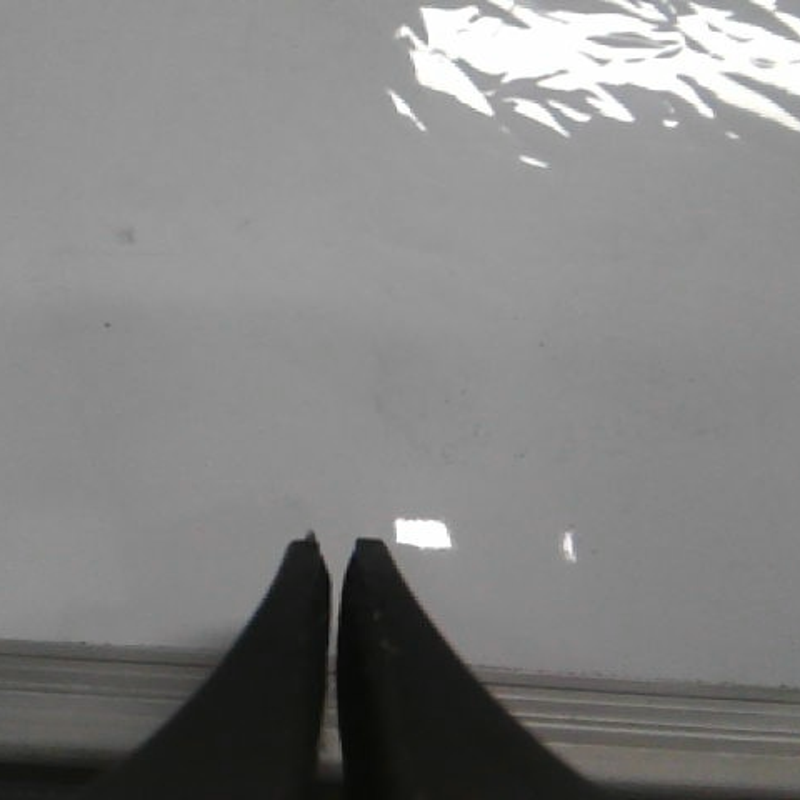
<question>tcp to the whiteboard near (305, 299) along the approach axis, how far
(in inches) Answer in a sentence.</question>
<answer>Depth-wise, along the approach, the whiteboard near (305, 299) lies in front of the fingers by 2.5 inches.</answer>
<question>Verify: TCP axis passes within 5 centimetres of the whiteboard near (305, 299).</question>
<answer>yes</answer>
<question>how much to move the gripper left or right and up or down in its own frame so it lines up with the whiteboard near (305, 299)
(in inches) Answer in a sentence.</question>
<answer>Aligning the claw with the whiteboard near (305, 299) in the tool frame takes 0.2 inches to the left and 1.0 inches up.</answer>
